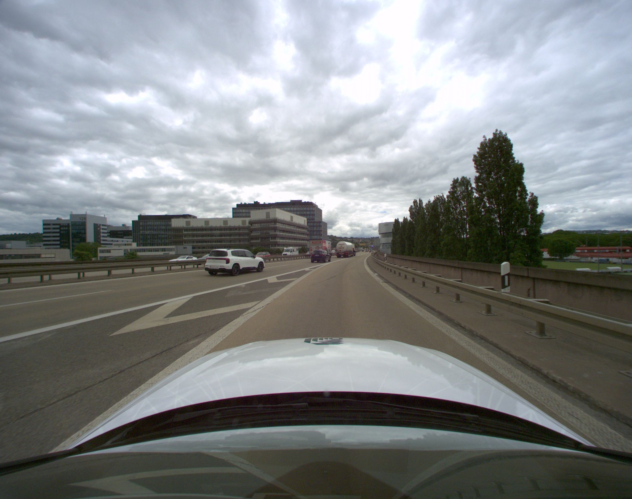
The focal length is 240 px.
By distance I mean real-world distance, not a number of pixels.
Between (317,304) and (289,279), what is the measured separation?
20.1 ft

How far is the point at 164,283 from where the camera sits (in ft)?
36.2

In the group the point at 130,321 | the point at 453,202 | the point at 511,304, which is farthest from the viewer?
the point at 453,202

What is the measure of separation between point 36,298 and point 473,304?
13.3m

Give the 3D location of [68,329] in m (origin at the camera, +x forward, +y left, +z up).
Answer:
(4.65, 4.94, -1.58)

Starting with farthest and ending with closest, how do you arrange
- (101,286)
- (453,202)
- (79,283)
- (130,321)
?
(453,202), (79,283), (101,286), (130,321)

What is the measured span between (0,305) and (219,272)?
7392mm

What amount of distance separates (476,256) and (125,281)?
102 ft

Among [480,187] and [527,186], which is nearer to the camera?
[527,186]

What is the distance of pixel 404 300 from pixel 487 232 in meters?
23.9

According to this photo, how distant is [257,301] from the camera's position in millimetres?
7272

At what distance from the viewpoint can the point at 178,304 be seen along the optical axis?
675 centimetres

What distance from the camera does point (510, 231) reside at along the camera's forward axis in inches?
983

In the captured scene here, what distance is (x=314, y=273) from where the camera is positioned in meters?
16.0

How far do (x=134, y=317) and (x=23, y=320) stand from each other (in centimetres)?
227

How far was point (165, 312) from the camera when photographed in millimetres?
5893

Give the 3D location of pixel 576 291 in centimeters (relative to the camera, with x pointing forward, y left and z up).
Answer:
(435, -471, -78)

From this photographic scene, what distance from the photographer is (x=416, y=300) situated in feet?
24.1

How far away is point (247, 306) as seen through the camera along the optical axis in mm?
6544

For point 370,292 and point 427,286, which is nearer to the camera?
point 370,292

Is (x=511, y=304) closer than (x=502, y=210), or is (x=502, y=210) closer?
(x=511, y=304)

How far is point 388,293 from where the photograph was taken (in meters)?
8.48

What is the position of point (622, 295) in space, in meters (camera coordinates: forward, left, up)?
(3.66, -4.67, -0.72)
